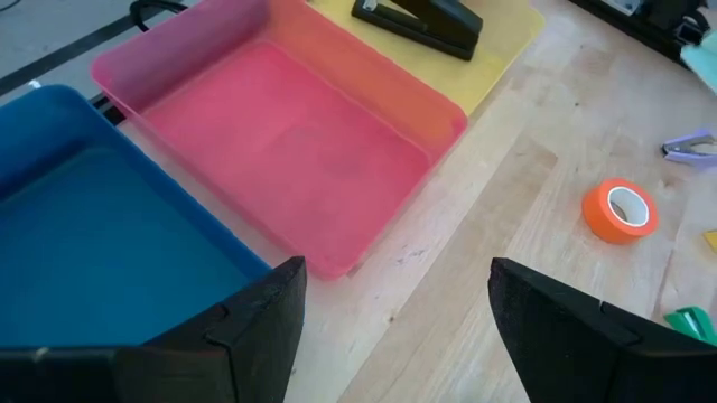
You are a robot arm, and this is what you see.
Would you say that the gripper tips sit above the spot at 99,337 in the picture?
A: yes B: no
A
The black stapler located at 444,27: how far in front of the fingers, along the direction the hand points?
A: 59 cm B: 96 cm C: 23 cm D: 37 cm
D
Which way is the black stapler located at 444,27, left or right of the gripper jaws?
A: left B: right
B
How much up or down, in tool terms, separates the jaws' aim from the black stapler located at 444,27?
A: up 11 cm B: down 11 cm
A
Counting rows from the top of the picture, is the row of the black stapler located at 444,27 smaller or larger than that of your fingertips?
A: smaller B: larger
A
